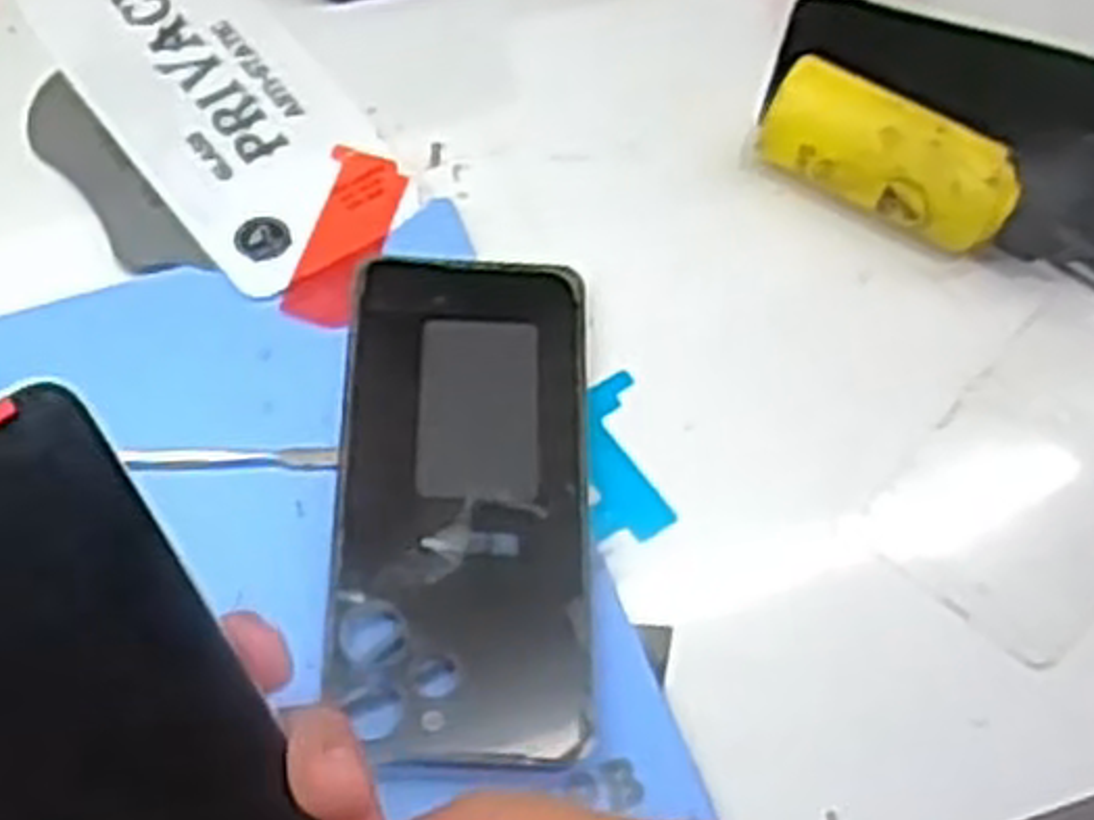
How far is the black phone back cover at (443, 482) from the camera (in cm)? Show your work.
Edges: (459, 261), (459, 768)
True span ≈ 14.7 cm
Span in pixels = 768 - 261 = 507 px
Focal length ≈ 1520 px
Distance = focal length × true span / span in pixels = 1520 × 14.7 / 507 = 44.1 cm
